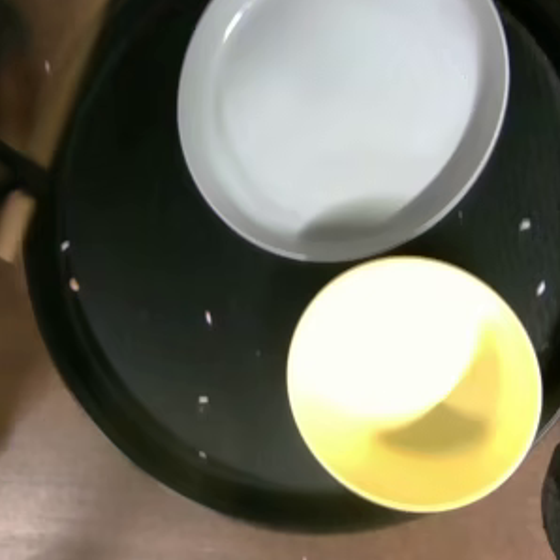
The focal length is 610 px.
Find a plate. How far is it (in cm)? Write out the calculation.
Pixel: (341, 100)
Edge pixels: (179, 91), (506, 91)
Apparent span = 506 - 179 = 327 px
True span ≈ 18.5 cm
Distance = focal length × true span / apparent span = 610 × 18.5 / 327 = 34.5 cm
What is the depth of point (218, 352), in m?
0.38
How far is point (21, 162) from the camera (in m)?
0.34
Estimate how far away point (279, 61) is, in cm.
36.6
